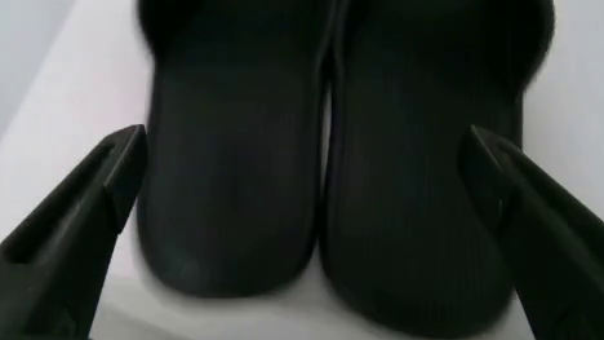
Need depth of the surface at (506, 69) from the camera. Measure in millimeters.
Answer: 198 mm
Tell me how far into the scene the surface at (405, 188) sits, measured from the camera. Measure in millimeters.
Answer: 176 mm
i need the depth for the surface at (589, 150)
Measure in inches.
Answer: 8.3 in
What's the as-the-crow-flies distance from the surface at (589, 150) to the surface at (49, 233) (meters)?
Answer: 0.231 m
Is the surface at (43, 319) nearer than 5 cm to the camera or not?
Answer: no
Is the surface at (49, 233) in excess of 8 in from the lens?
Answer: no
